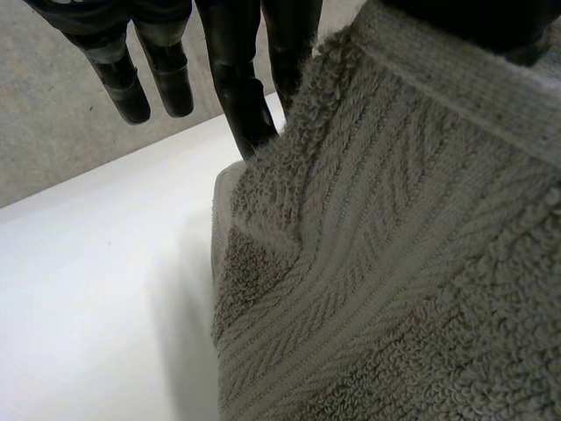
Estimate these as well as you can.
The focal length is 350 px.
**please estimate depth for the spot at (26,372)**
I'd say 9.5 in.

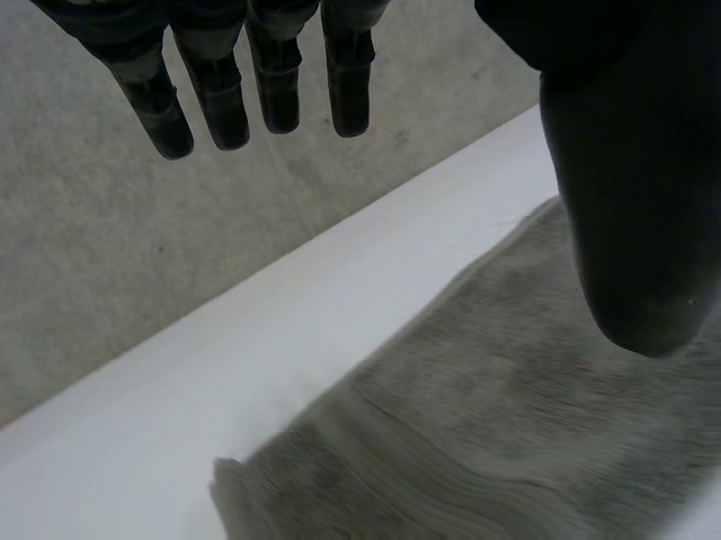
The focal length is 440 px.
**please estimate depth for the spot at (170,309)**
I'd say 25.0 in.

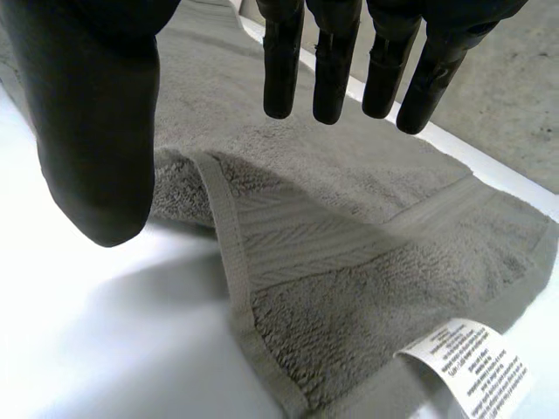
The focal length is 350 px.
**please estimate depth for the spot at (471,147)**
I'd say 24.1 in.

